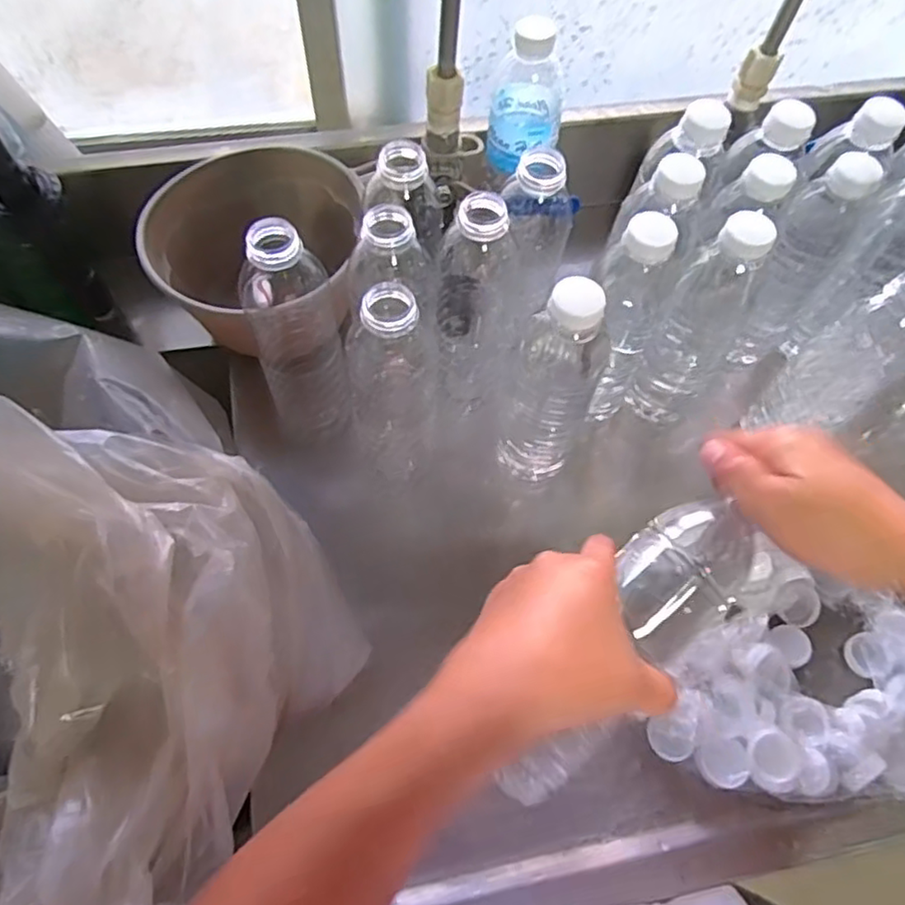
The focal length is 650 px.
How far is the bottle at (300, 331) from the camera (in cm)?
49.2
